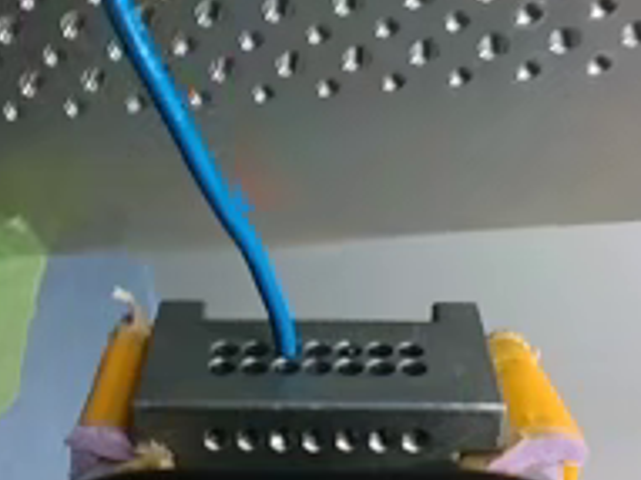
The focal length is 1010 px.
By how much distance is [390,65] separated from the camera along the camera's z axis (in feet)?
0.98

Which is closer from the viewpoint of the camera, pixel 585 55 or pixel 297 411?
pixel 297 411

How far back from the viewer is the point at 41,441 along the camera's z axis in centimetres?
55.2

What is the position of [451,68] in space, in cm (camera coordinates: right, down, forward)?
(3.9, -5.1, 29.9)

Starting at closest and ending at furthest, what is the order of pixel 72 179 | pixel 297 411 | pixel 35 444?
pixel 297 411, pixel 72 179, pixel 35 444

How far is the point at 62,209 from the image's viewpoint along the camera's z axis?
13.74 inches

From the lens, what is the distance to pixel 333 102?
0.31 meters

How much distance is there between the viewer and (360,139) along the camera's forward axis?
32.0 cm

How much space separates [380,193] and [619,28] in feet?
0.31

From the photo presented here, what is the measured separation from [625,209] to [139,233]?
0.17 metres

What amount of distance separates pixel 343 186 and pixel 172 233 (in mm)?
65

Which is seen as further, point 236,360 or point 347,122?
point 347,122

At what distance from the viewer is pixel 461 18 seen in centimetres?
28.9

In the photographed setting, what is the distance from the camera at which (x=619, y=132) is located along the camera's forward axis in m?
0.32

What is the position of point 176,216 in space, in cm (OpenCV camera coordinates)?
(-5.0, -0.8, 35.0)

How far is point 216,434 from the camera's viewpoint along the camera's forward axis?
0.11m

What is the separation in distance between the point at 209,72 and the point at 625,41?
12.2cm
